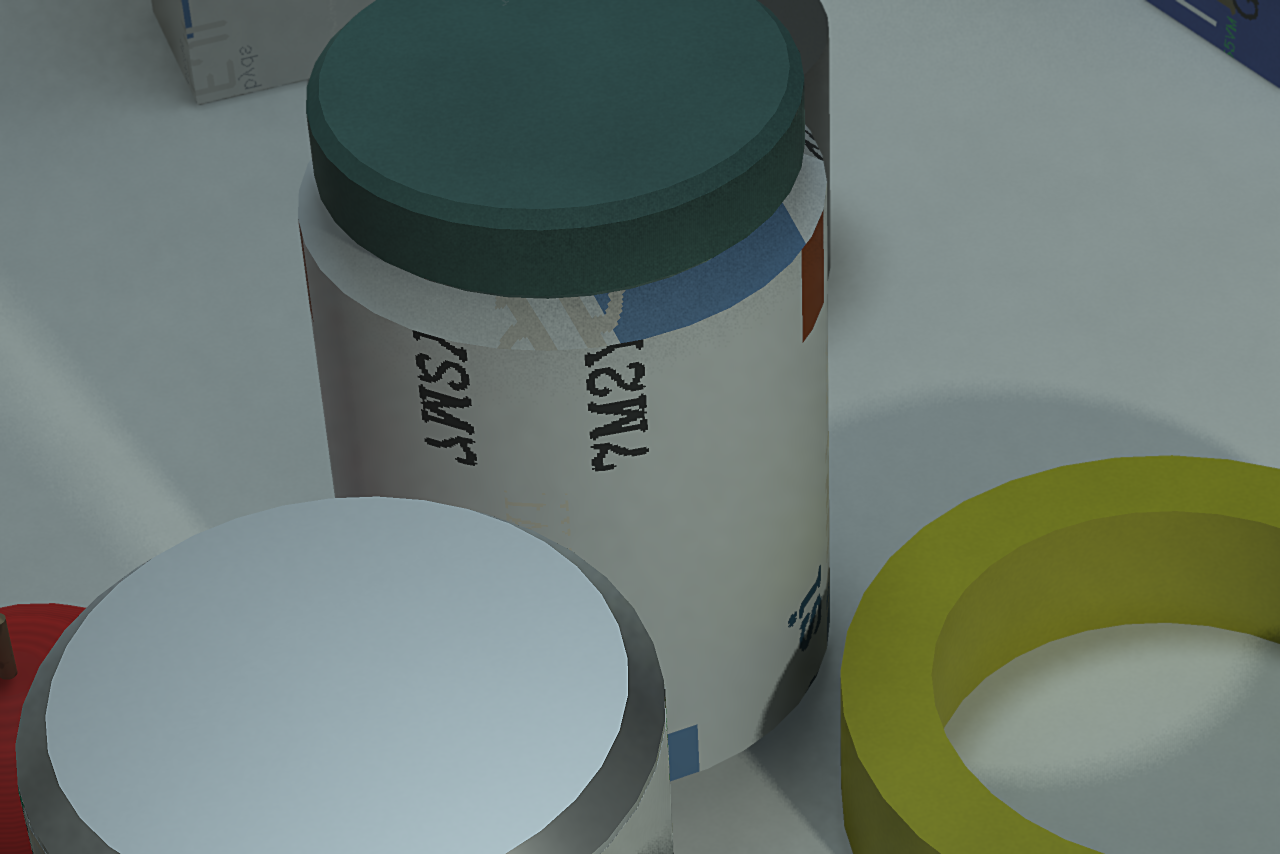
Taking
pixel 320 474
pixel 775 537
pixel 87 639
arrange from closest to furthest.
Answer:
pixel 87 639 → pixel 775 537 → pixel 320 474

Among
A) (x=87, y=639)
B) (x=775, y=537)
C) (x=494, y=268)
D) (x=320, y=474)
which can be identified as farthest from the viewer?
(x=320, y=474)

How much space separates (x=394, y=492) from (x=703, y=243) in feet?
0.21

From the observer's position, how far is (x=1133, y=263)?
0.61m

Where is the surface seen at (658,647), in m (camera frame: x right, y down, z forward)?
(0.003, 0.032, 0.491)

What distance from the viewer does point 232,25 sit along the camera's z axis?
0.66 meters

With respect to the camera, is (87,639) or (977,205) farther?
(977,205)

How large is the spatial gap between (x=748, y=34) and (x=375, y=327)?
2.67 inches

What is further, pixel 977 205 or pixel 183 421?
pixel 977 205

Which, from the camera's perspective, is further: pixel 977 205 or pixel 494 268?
pixel 977 205

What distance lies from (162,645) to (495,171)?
0.315ft

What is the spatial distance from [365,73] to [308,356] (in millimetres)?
139

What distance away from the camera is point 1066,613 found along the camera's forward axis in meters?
0.54

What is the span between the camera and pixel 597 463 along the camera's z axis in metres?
0.47

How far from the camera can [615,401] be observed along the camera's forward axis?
46.0cm

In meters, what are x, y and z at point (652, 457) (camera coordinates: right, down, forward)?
(0.002, 0.004, 0.468)

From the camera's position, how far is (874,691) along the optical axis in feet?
1.63

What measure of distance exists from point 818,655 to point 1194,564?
0.06 meters

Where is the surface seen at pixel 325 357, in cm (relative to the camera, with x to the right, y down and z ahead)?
(-4.5, -1.0, 48.3)

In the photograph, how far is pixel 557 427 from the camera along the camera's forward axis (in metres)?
0.46

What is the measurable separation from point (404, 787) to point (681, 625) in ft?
0.42

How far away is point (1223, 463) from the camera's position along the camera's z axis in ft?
1.75

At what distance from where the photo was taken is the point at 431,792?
365 mm
